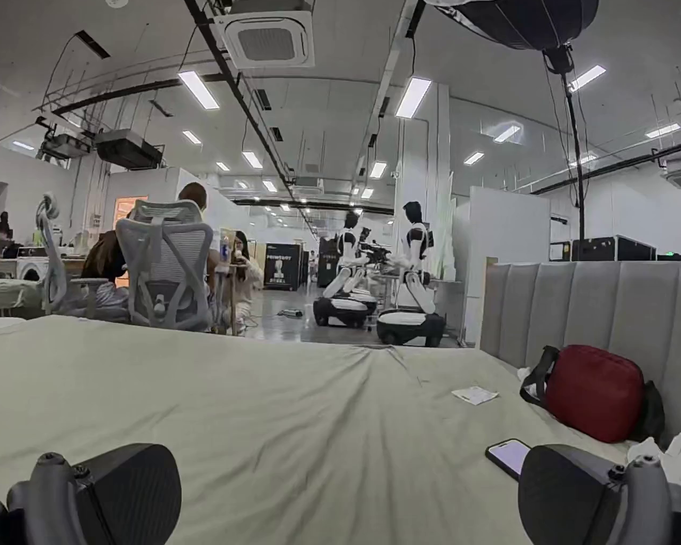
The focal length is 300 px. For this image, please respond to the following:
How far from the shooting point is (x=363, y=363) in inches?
34.94

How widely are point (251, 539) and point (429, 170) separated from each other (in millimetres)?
6289

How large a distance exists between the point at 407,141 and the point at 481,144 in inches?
80.16

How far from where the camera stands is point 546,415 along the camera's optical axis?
19.74 inches

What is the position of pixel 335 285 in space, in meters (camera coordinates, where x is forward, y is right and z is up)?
(4.017, -0.067, -0.168)

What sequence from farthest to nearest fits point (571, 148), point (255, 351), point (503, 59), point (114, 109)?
1. point (571, 148)
2. point (114, 109)
3. point (503, 59)
4. point (255, 351)

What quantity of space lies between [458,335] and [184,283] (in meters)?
2.861

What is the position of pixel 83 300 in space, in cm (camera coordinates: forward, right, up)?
(137.7, -151.9, -13.0)

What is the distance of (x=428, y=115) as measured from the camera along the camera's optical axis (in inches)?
225.43

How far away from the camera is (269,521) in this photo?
25.2cm

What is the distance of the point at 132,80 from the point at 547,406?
7.009m

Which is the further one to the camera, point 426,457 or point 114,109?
point 114,109

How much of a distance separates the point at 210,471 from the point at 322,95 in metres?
7.037

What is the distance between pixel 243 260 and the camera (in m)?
2.386

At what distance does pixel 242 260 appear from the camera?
93.95 inches

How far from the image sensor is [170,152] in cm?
654.7

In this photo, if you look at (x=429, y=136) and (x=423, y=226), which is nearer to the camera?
(x=423, y=226)

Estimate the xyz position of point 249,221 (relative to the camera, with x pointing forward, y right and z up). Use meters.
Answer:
(7.453, -2.302, 1.316)

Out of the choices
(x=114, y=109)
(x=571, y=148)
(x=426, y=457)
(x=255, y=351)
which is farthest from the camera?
(x=571, y=148)

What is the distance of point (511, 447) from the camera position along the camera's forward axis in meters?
0.394

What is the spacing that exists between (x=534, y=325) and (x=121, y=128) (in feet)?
26.897

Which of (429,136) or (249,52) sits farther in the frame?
(429,136)

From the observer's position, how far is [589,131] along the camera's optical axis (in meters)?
4.895
